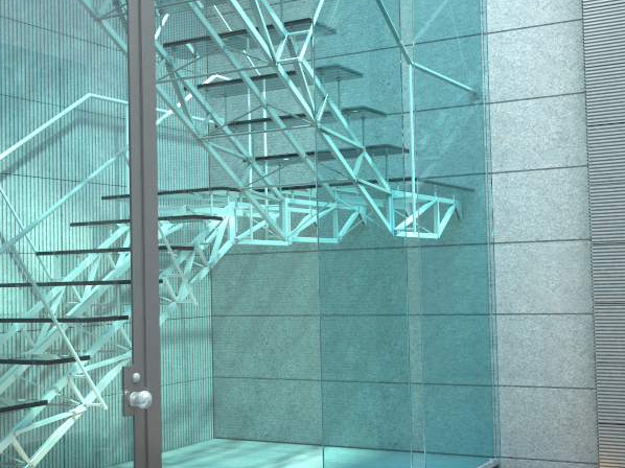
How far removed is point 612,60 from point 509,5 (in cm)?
77

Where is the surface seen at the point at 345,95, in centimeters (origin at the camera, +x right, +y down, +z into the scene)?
(13, -53, 358)

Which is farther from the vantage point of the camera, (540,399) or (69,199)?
(540,399)

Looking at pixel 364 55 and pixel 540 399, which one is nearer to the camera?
pixel 364 55

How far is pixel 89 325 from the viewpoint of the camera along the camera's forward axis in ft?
8.46

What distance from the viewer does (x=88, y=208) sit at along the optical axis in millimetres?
2594

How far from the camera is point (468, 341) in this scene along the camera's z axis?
4.28 metres

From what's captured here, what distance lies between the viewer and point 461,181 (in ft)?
14.2

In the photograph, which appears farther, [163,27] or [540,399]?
[540,399]

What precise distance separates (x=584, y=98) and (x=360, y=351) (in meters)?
2.29

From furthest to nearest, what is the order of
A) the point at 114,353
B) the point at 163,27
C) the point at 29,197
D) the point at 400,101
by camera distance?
the point at 400,101
the point at 163,27
the point at 114,353
the point at 29,197

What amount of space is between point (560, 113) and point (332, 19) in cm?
193

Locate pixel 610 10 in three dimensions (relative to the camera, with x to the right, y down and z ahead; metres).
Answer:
(1.55, -1.16, 4.73)

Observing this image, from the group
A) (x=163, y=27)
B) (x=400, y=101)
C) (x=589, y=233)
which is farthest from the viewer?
(x=589, y=233)

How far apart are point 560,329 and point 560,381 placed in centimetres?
29

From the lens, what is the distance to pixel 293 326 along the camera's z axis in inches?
136

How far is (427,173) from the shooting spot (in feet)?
14.5

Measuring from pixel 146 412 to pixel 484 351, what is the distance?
197 centimetres

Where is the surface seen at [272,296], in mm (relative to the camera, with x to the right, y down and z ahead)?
(-142, 223, 3338)

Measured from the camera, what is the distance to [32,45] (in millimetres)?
2454

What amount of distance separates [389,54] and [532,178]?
6.30ft

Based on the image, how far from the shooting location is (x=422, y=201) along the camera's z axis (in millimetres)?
4426

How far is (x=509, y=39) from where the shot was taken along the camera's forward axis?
5.21 m
